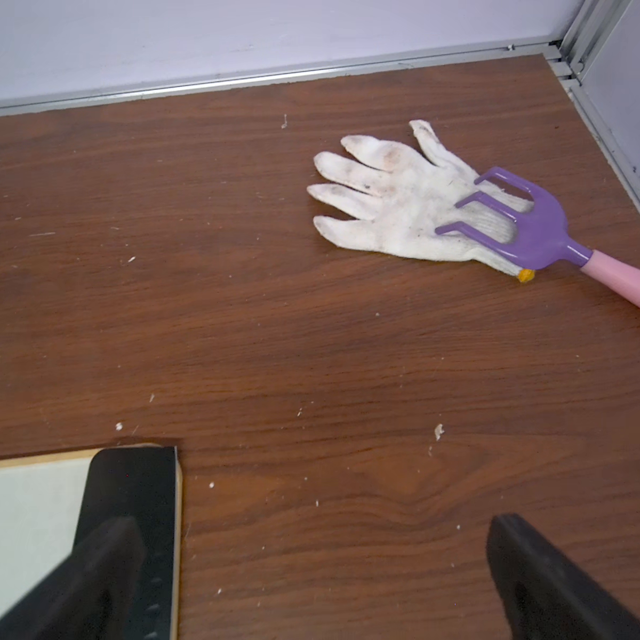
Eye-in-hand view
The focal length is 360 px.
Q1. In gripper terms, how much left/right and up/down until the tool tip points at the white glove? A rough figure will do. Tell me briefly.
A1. Approximately 0.09 metres right and 0.04 metres up.

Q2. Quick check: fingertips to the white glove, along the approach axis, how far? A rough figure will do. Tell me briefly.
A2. 0.29 metres ahead.

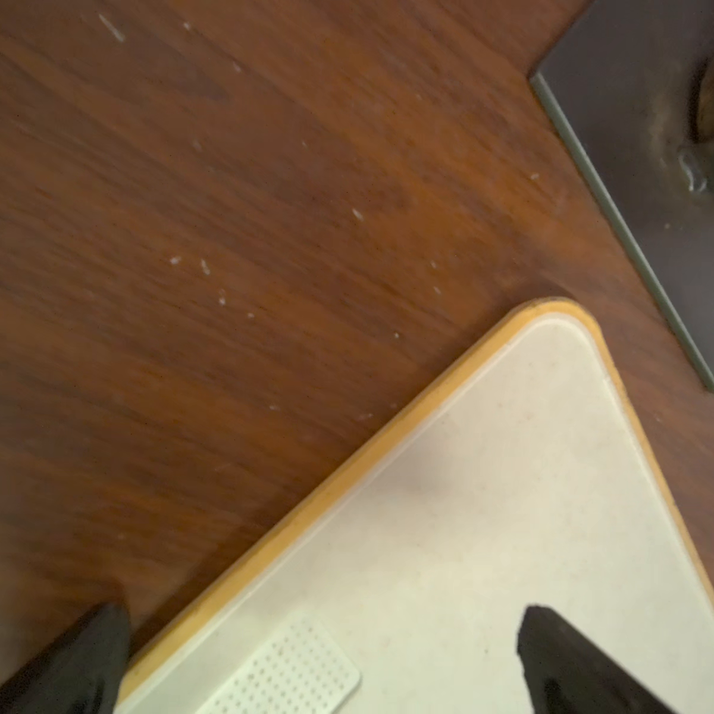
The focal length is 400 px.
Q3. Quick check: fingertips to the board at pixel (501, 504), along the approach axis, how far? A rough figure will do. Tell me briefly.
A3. 0.04 metres ahead.

